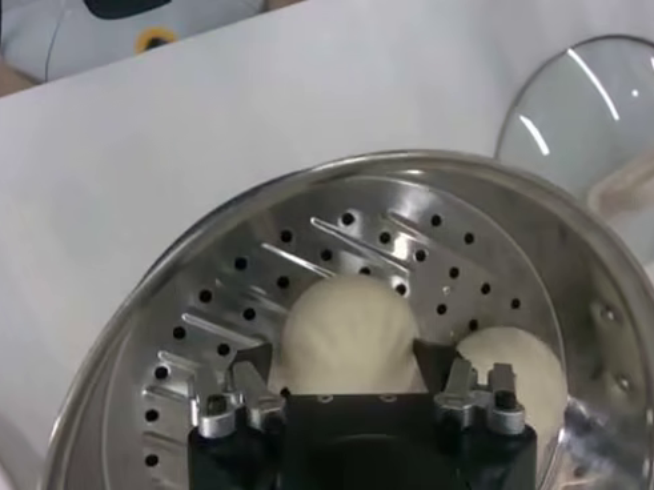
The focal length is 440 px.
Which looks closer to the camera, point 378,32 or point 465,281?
point 465,281

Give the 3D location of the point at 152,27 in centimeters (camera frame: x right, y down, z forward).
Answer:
(-31.8, -39.7, 80.1)

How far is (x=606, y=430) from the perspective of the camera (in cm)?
26.5

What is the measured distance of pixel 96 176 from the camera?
0.35 meters

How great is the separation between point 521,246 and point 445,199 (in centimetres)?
6.0

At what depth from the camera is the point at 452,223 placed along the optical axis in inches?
10.50

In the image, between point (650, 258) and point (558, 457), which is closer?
point (558, 457)

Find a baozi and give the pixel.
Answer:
(346, 336)

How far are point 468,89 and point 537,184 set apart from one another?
0.27m

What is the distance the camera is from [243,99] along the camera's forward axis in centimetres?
37.2

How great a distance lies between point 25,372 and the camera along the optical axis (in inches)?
13.51

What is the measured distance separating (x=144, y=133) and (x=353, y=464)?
31.4 centimetres

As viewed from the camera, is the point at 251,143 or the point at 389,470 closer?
the point at 389,470

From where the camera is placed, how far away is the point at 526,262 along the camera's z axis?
280 millimetres

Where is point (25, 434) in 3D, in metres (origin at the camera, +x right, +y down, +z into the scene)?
(-0.242, 0.153, 0.346)

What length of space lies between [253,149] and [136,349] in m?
0.21

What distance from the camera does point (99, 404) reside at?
0.702ft

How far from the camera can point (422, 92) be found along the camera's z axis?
0.41 m
